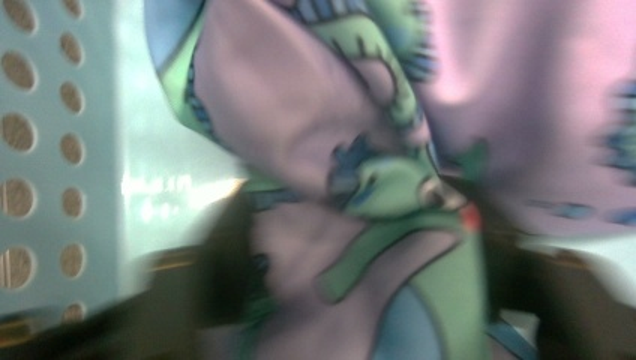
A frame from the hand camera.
### How far is the surface at (78, 71) from where the picture was taken? [millimeters] Reply in plain English.
98 millimeters or so.

### how far away is the surface at (200, 225) from the surface at (47, 224)
[millimeters] Reply in plain English.
Approximately 42 millimeters.

### Which is at a greater distance from the camera, the surface at (116, 143) or the surface at (47, 159)? Reply in plain English.
Probably the surface at (116, 143).

### Distance of the surface at (77, 80) from the lens? [millimeters] Reply in plain English.
I'd estimate 97 millimeters.

### Could you work out the distance between the surface at (116, 143) and the surface at (78, 71)? [millimeters] Reply in plain English.
Just about 25 millimeters.

